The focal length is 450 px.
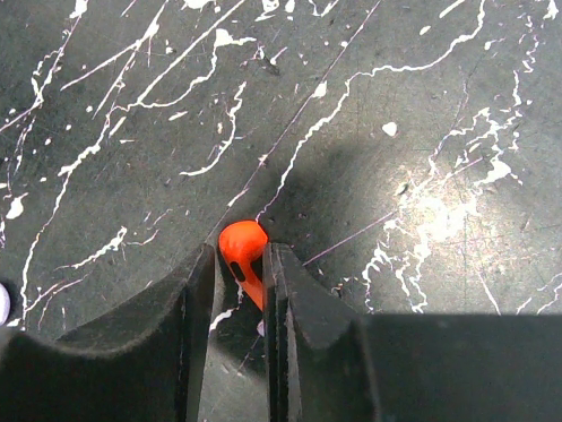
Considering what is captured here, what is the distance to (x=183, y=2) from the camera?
15.6 cm

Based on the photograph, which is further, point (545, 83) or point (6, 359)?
point (545, 83)

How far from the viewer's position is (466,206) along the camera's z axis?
14.9cm

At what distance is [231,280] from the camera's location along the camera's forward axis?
0.532 ft

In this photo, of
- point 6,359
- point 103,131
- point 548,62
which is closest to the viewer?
point 6,359

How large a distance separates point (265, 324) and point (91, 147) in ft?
0.304

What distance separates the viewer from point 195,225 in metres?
0.162

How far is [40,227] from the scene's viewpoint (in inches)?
6.75

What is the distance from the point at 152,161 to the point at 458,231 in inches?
4.34

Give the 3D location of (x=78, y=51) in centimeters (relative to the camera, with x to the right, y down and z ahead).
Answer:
(-7.7, -6.0, 16.3)

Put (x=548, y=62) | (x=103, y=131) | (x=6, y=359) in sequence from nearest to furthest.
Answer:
(x=6, y=359)
(x=548, y=62)
(x=103, y=131)

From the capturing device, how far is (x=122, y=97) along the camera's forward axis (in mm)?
162

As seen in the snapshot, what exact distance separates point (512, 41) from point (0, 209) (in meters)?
0.197

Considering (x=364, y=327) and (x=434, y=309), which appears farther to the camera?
(x=434, y=309)

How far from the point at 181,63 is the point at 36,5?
0.064 m

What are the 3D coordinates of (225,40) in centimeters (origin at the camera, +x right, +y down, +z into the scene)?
(-2.0, -6.0, 15.5)

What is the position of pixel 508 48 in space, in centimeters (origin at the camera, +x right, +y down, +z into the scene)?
(7.3, -5.2, 14.3)

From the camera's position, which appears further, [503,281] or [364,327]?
[503,281]

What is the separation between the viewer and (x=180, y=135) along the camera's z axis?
6.31 inches

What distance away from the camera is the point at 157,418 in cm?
6.7

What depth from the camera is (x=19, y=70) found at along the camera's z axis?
0.548ft

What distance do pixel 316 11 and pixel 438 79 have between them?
0.154ft

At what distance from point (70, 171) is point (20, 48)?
0.052m
